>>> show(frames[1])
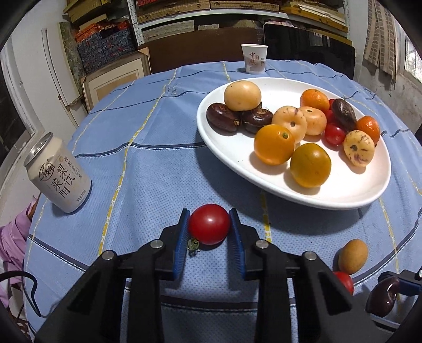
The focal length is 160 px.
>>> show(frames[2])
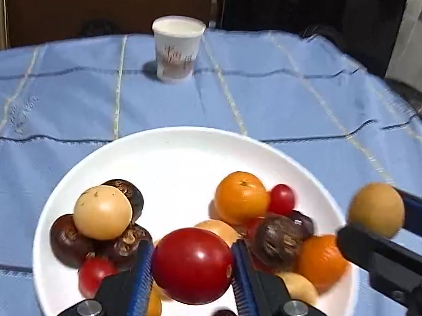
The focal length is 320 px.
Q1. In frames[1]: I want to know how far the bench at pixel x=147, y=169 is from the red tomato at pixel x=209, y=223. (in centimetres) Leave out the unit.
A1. 10.4

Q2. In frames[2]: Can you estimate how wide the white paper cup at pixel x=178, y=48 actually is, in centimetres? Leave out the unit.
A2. 6.1

